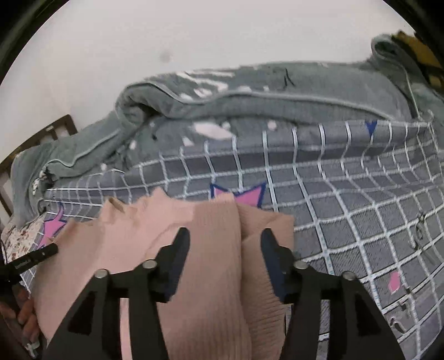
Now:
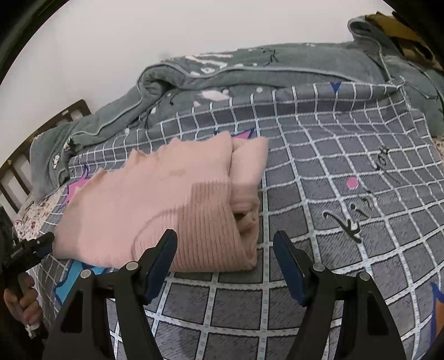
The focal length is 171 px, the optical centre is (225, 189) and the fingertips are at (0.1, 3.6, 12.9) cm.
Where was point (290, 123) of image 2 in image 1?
[312, 176]
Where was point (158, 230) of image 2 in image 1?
out of view
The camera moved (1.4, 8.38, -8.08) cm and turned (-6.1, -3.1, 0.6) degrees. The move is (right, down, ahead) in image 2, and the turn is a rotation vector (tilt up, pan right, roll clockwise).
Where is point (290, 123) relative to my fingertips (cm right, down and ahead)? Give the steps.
Same point in image 1: (312, 176)
Lens distortion: large, but it has little effect on this depth
Without the rotation = (312, 176) rotated by (6.1, 3.1, -0.6) degrees = (325, 156)
Disparity in x = 325 - 290 = 35 px
Pixels from centre = 325 - 225 = 100 px
Depth = (focal length * move right - pixels from centre * move ahead) / disparity = (171 * 1.4 - 100 * (-8.08)) / 35 = (239.4 - (-808)) / 35 = 1047.4 / 35 = 29.9 cm
Right of the camera ≈ 12.7 cm
Down from the camera ≈ -12.8 cm
Offset = (right, down, depth) - fingertips = (12.7, -12.8, 29.9) - (0.1, 3.6, 12.9) = (12.6, -16.4, 17.0) cm
Between the fingers? no
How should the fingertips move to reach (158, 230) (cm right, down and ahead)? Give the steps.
Same point in image 1: out of view, so can't triangulate
Estimated depth ≈ 14.2 cm
Right of the camera ≈ -6.0 cm
Down from the camera ≈ 3.7 cm
Offset = (right, down, depth) - fingertips = (-6.0, 3.7, 14.2) - (0.1, 3.6, 12.9) = (-6.1, 0.1, 1.3) cm
Between the fingers? no
